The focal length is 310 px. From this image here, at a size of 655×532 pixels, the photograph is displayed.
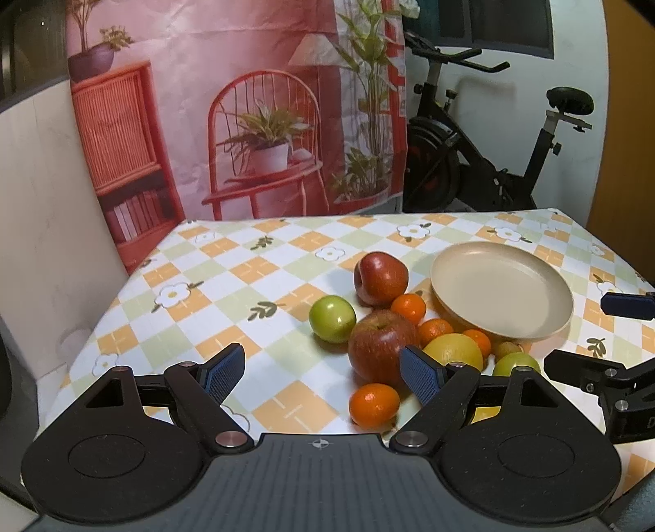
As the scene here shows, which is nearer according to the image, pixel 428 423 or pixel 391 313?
pixel 428 423

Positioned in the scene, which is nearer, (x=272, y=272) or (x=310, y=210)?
(x=272, y=272)

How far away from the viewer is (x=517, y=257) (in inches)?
15.05

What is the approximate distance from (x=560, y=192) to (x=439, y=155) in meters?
0.648

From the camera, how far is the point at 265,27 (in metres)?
0.675

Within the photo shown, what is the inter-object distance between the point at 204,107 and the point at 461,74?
1.320m

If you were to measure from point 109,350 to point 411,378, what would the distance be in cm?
36.0

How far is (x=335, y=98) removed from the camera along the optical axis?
0.965m

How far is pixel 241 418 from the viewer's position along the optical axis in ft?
0.799

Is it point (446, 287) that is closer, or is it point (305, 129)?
point (446, 287)

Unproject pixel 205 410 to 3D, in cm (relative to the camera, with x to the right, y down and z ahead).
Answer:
(-3.0, 3.5, 7.1)

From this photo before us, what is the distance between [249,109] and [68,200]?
2.237ft

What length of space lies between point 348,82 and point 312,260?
2.878 feet

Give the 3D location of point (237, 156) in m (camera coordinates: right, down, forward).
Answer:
(-0.247, -0.355, 0.836)

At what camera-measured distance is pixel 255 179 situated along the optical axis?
907mm

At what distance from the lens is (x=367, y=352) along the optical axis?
0.236 meters

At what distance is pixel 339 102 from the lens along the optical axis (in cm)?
98.1

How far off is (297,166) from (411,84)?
2.650ft

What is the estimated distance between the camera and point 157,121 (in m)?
0.630

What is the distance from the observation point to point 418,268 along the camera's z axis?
41.2cm

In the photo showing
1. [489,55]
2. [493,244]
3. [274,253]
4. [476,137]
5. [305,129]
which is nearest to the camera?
[493,244]

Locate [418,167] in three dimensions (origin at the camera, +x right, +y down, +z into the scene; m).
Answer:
(0.480, -0.540, 1.394)

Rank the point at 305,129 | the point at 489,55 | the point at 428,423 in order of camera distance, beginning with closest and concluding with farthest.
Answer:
the point at 428,423 → the point at 305,129 → the point at 489,55
